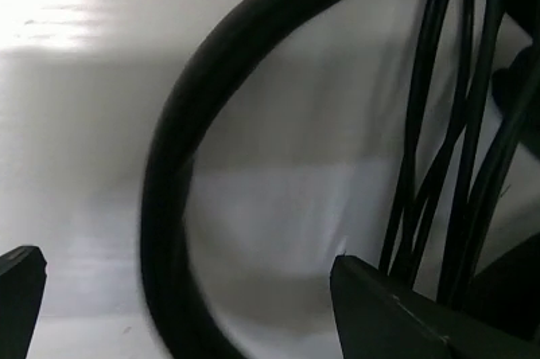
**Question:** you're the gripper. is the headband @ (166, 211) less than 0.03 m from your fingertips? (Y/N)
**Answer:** Y

